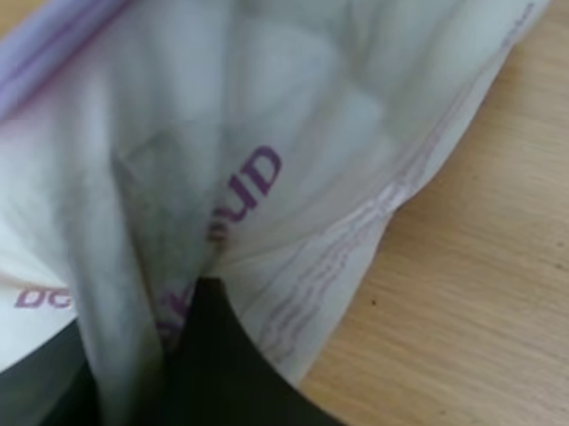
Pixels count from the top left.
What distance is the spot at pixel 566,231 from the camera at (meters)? 0.169 meters
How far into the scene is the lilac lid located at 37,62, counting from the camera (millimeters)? 104 millimeters
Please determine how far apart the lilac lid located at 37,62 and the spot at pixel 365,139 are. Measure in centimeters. 7.4 centimeters
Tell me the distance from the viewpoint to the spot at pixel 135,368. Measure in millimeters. 104 millimeters
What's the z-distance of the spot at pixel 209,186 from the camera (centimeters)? 12.1 centimeters
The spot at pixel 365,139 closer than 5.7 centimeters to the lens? no
